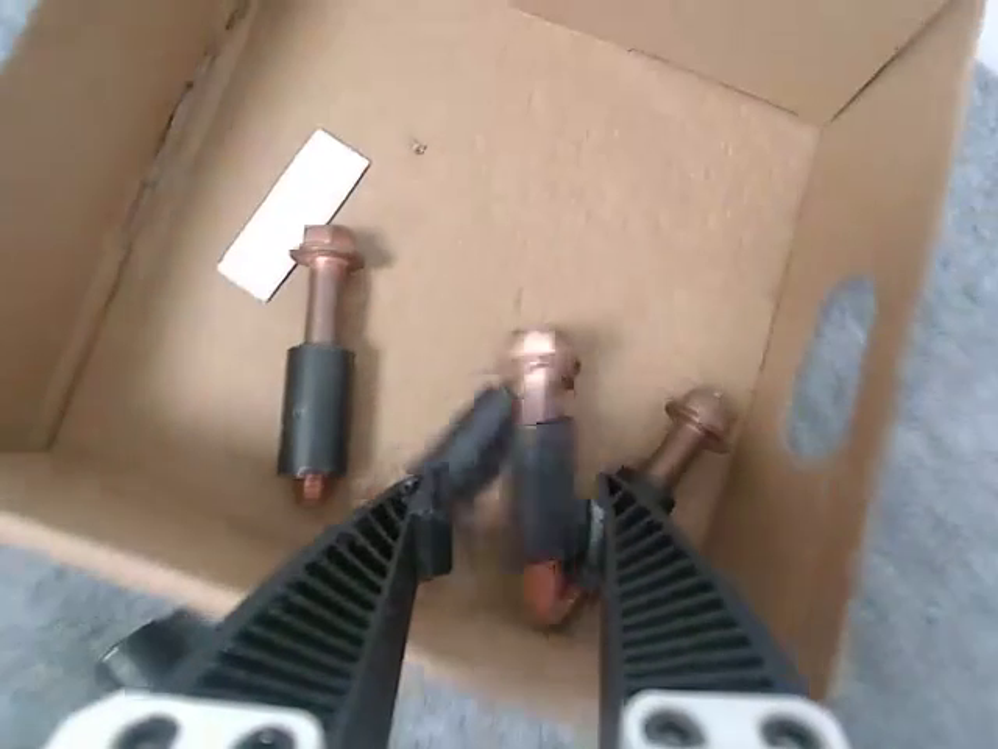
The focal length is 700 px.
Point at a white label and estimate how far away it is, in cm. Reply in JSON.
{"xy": [328, 167], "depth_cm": 20.5}
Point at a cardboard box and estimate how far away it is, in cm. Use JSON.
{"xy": [604, 191], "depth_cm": 21.4}
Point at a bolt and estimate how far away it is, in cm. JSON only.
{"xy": [702, 414], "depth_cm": 19.1}
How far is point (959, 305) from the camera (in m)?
0.225
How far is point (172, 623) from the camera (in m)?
0.186
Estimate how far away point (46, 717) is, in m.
0.180
